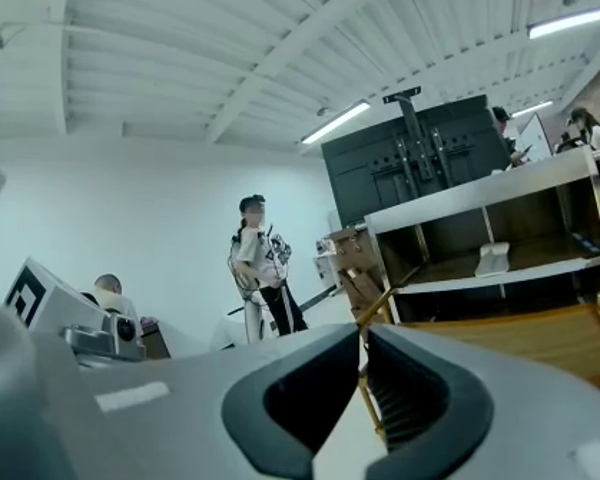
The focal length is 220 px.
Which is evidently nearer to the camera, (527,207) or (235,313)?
(527,207)

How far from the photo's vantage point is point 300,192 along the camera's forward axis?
3924 mm

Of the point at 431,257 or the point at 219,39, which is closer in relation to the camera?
the point at 431,257

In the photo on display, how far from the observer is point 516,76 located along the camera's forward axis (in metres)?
2.094

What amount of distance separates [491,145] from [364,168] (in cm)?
85.5

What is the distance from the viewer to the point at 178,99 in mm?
2112

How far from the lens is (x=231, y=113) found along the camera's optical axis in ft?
7.790

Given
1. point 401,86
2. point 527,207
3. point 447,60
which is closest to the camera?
point 527,207

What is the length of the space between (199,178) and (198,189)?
167 millimetres

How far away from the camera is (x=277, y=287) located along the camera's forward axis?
5.594 feet

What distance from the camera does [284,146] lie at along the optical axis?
3.867m

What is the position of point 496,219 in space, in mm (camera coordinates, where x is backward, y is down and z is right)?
(-718, -72, 877)

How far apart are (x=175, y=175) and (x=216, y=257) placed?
45.14 inches

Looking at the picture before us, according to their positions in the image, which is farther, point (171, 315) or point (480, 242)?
point (171, 315)

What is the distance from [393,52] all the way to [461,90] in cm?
215.4

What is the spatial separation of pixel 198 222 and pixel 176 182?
1.870 feet

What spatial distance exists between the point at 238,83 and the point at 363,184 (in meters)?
1.966

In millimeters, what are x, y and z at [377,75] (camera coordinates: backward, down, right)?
(-2342, -2277, 946)

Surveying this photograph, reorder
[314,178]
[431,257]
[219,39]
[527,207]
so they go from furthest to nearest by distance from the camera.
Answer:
[314,178]
[219,39]
[431,257]
[527,207]

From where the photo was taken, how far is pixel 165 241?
2.480m

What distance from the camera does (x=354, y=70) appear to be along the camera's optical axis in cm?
223.6

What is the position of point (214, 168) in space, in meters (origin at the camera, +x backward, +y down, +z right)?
(-2.994, -0.968, -1.239)

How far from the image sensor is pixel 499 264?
51.4 cm
